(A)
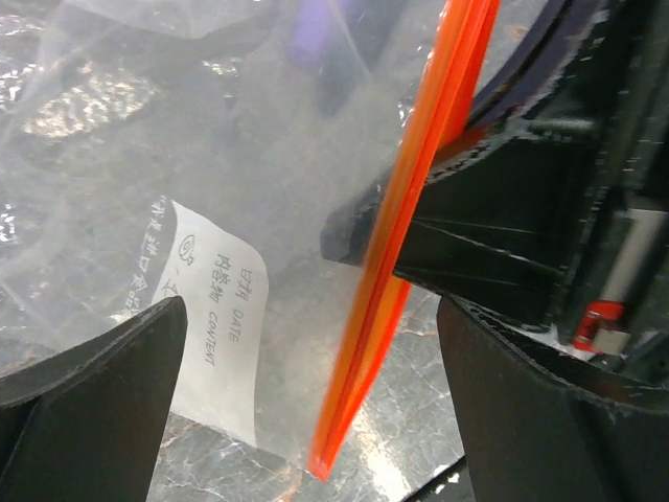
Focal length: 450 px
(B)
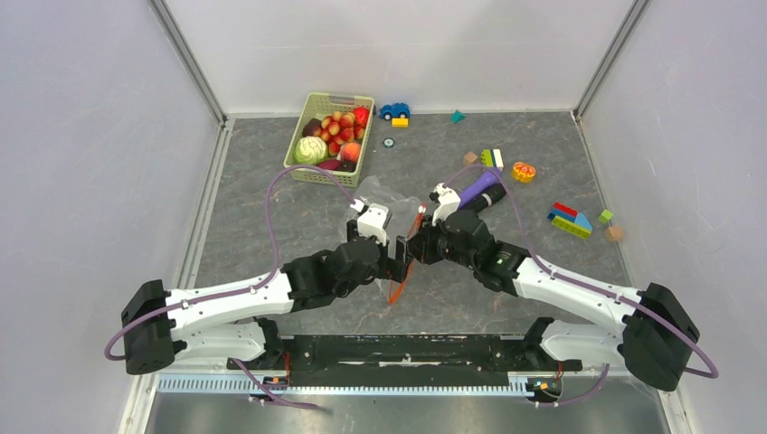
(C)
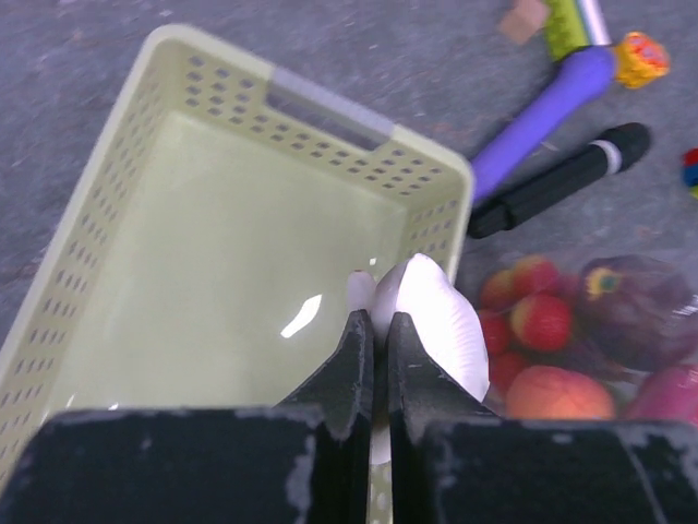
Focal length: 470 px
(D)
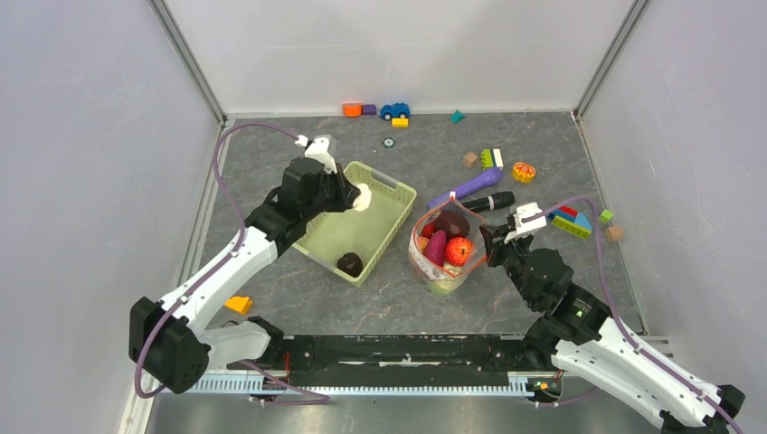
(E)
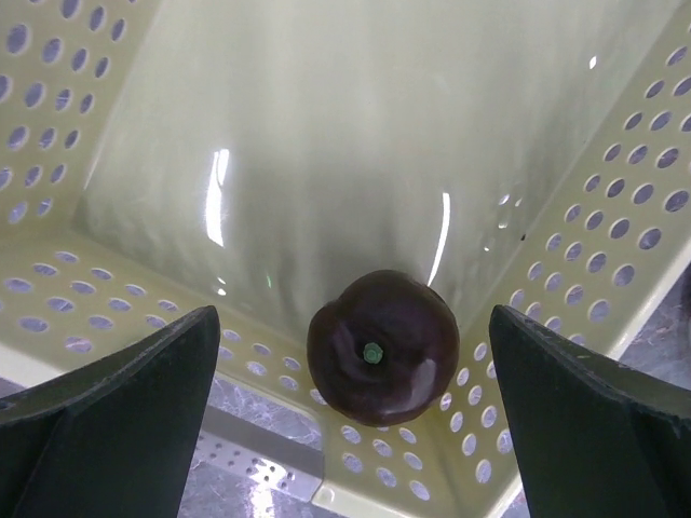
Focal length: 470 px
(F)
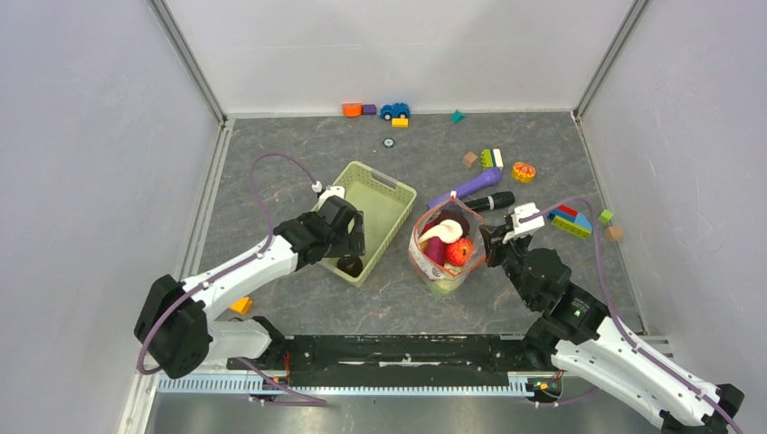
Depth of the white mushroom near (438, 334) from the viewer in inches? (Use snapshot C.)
about 5.7 in
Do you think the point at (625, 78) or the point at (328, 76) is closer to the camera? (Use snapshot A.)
the point at (625, 78)
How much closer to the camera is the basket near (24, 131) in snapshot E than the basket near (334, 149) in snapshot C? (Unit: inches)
6.9 in
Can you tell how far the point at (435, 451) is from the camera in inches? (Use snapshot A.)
about 12.0 in
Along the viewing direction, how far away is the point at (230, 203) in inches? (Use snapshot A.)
about 11.8 in
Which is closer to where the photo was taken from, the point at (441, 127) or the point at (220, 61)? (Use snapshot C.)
the point at (220, 61)
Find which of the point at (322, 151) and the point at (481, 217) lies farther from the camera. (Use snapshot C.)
the point at (481, 217)
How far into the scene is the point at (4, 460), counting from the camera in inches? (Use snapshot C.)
about 10.0 in
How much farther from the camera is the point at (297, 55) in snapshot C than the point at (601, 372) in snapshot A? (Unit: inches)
11.2 in
